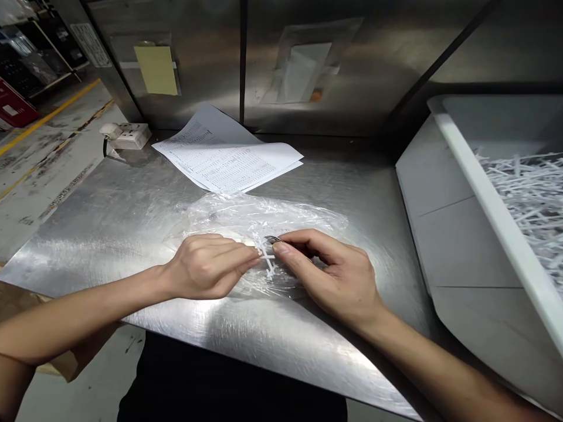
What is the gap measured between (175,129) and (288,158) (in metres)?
0.308

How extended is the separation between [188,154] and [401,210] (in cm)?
41.6

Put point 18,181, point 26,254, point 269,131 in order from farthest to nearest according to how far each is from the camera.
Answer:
point 18,181 > point 269,131 > point 26,254

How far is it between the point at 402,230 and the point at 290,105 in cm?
35.0

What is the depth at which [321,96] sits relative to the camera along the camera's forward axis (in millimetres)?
373

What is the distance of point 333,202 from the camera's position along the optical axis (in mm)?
382

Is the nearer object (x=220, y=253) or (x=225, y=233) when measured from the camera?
(x=220, y=253)

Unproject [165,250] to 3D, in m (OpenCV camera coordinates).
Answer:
(-0.182, 0.089, 0.256)

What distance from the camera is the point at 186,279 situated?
0.594 ft

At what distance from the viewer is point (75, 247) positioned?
0.700 feet

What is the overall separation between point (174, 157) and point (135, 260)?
30.0 cm

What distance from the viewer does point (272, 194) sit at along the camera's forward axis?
14.30 inches

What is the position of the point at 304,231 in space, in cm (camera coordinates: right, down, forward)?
(2.2, 3.0, 23.3)

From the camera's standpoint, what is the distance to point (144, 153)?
36.1cm

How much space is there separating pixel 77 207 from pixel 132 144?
235mm

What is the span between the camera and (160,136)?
1.296 feet

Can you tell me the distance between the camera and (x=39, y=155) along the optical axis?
103.0 centimetres

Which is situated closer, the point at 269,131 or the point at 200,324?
the point at 200,324

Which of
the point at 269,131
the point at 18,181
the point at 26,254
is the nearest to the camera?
the point at 26,254

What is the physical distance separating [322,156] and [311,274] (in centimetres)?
33.6

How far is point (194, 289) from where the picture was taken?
0.185 metres

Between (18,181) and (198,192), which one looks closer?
(198,192)

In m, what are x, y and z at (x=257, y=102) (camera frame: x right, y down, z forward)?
(-0.045, -0.286, 0.369)
